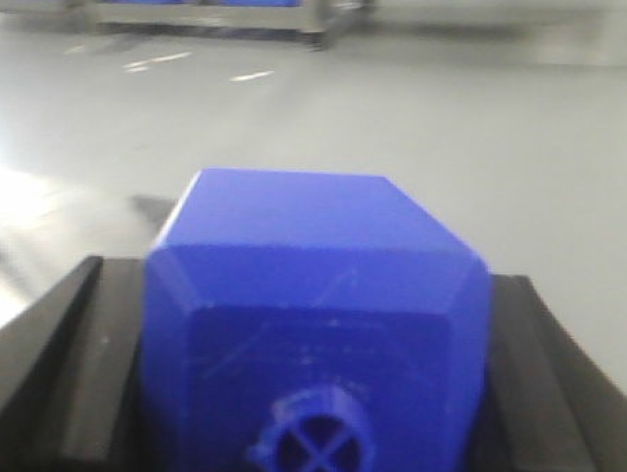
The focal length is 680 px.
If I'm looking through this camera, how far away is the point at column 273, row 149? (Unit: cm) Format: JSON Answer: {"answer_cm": 230.9}
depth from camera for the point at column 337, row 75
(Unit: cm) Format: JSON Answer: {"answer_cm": 282.6}
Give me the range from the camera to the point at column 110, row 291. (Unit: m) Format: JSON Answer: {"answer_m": 0.102}
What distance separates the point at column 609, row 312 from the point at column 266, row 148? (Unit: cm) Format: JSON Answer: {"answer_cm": 121.6}
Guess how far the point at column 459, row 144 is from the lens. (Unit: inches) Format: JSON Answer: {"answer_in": 87.1}
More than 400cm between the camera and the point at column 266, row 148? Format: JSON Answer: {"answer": false}
